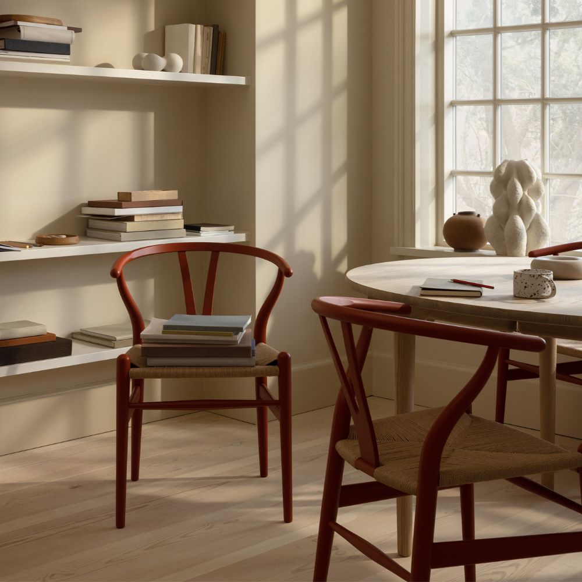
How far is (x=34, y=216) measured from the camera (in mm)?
3191

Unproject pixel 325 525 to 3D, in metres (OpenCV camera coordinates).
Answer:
(0.07, 0.51, 1.80)

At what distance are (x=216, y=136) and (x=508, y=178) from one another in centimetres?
126

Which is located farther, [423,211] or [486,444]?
[423,211]

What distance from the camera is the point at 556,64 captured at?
3.48 m

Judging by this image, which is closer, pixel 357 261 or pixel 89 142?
pixel 89 142

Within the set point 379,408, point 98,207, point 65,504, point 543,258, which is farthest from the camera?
point 379,408

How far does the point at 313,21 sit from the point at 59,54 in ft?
3.92

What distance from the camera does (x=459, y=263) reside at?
2605 millimetres

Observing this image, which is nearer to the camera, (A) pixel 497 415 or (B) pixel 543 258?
(B) pixel 543 258

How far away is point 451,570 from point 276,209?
1.79 metres

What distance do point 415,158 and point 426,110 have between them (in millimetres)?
229

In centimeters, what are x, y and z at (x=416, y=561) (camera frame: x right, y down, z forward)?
(22, 48, 149)

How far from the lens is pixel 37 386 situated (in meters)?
3.27

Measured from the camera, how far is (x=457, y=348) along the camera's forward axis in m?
3.72

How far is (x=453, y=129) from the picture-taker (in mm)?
3857

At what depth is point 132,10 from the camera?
3.37 meters

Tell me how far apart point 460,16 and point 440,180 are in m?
0.74

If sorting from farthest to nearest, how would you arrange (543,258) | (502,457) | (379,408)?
(379,408), (543,258), (502,457)

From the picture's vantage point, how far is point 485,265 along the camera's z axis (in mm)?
2529

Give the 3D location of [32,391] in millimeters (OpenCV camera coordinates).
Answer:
(-1012, 394, 3258)

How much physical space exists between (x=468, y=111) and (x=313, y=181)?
2.59 feet

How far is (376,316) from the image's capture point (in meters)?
1.53
